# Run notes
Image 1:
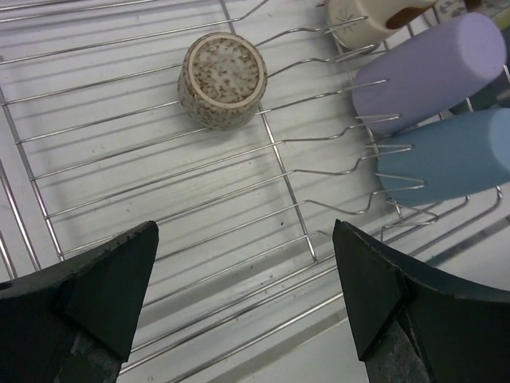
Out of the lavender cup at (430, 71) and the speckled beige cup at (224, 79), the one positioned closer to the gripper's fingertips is the speckled beige cup.
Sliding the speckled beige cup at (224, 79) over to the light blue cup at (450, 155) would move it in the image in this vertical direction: down.
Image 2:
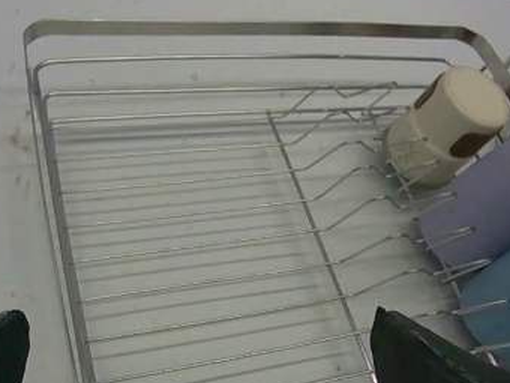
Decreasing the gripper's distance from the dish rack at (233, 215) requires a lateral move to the right.
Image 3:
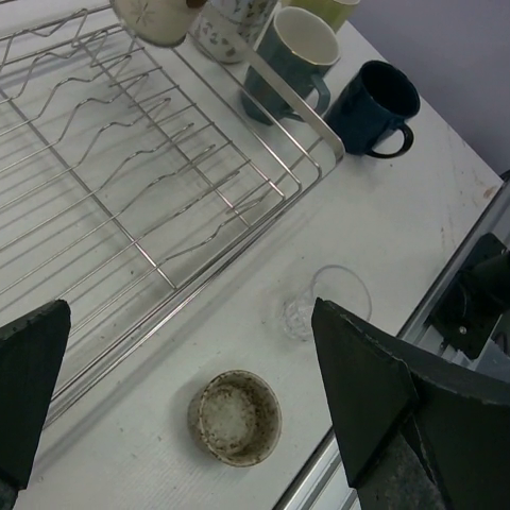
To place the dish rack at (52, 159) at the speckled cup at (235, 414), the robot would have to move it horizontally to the right in the image.
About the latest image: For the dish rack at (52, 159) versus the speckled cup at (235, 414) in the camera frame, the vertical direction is up.
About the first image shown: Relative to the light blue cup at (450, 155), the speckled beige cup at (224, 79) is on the left in the image.
